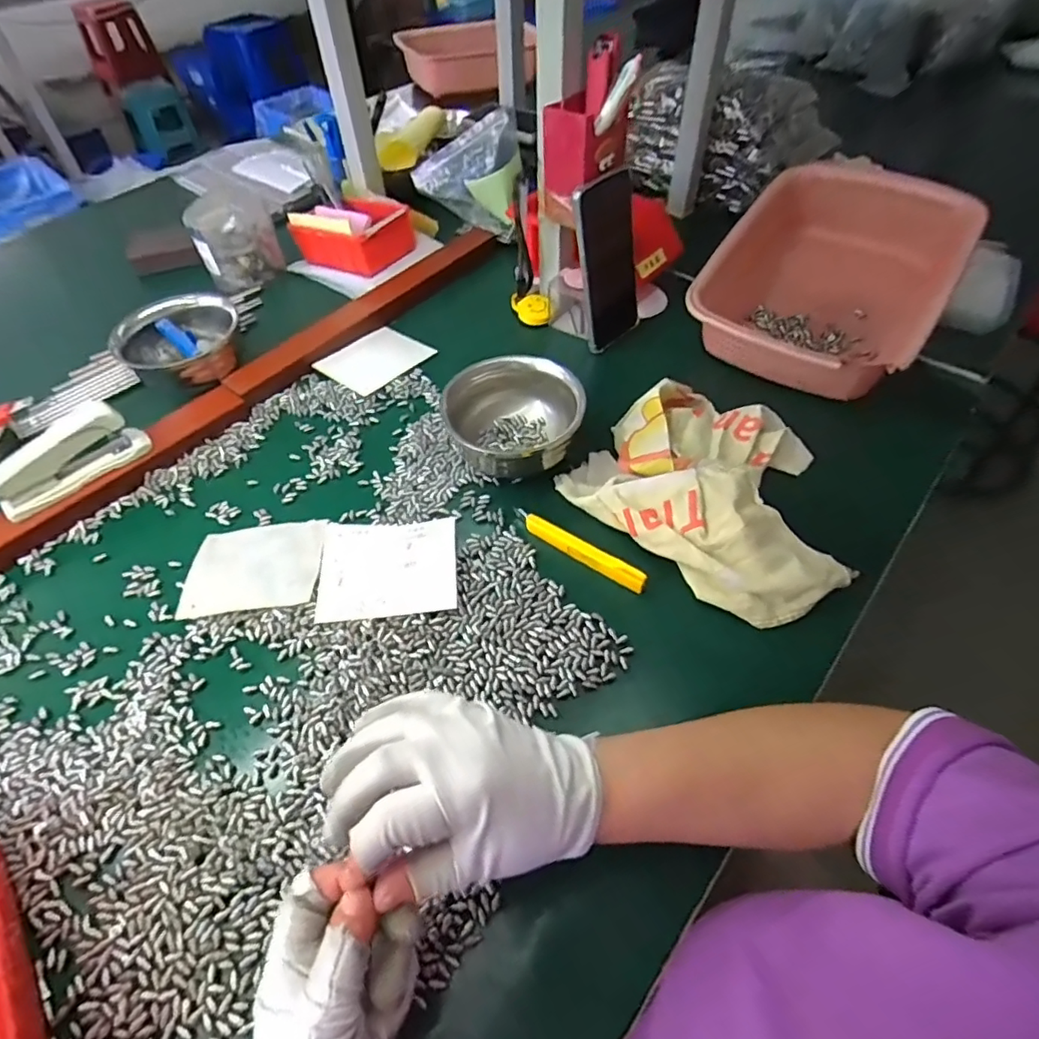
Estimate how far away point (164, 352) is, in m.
0.584
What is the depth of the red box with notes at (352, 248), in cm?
75.8
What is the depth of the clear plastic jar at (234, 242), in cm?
74.9
